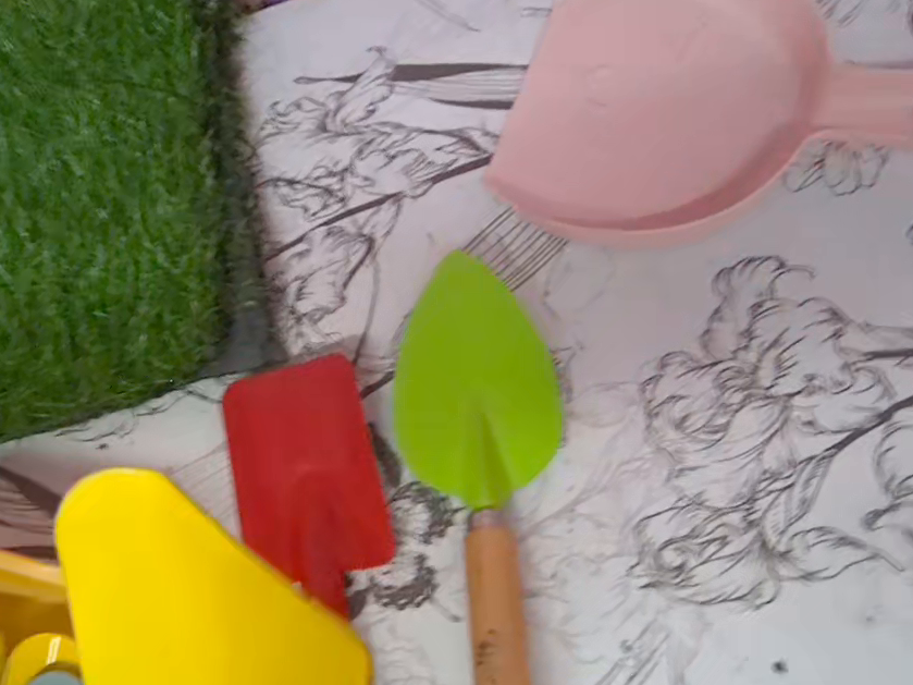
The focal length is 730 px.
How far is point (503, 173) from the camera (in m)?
0.353
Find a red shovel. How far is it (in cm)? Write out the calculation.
Position in the image: (309, 490)
Opposite edges: (239, 510), (378, 475)
Size in pixels = √((378 - 239)² + (510 - 475)²) = 143 px
Actual size ≈ 6.4 cm
Depth = focal length · actual size / size in pixels = 730 · 6.4 / 143 = 32.7 cm
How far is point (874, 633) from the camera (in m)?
0.265
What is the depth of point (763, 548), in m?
0.281
